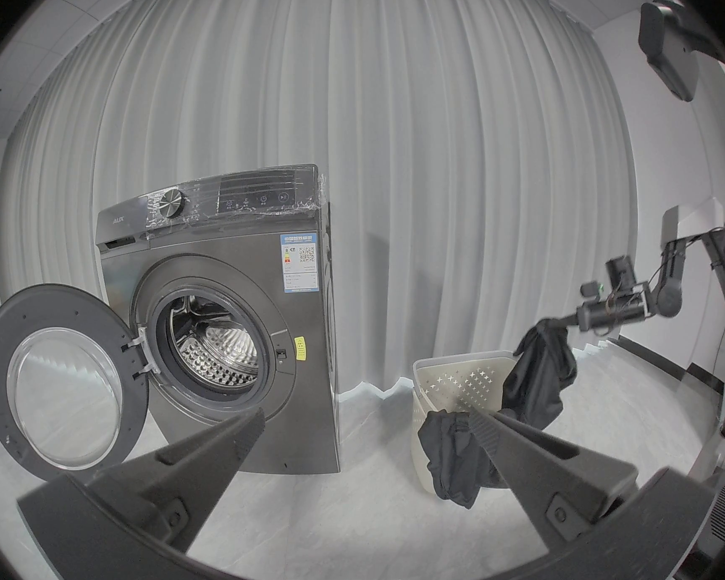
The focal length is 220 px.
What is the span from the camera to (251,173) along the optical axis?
1.181 ft

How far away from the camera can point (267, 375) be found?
1.492 ft

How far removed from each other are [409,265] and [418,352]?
41.4 cm

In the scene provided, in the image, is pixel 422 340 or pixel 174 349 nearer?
pixel 174 349

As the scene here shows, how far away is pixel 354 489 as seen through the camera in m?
0.513

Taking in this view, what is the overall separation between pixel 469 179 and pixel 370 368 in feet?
3.163

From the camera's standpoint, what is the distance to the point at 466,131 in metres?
0.739

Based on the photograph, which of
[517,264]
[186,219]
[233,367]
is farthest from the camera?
[517,264]

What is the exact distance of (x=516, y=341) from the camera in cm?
100.3

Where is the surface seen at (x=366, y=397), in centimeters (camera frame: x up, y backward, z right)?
(-51.8, -98.3, 1.7)

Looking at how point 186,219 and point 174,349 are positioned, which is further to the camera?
point 174,349

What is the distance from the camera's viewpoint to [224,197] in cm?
35.6

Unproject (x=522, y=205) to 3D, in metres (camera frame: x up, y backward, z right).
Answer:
(0.394, -0.821, 0.724)

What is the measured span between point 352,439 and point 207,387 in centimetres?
54.6

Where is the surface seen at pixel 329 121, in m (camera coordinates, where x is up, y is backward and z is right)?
(0.617, -0.676, -0.120)

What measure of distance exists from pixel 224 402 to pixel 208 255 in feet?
1.239

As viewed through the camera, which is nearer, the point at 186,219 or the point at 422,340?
the point at 186,219

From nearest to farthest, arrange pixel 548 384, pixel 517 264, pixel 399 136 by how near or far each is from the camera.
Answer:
pixel 548 384, pixel 399 136, pixel 517 264

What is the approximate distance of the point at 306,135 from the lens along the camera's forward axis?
2.498ft

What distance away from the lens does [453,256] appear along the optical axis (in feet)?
2.800

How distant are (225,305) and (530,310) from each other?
1286mm

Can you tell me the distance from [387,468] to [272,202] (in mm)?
824

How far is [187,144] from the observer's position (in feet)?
2.149
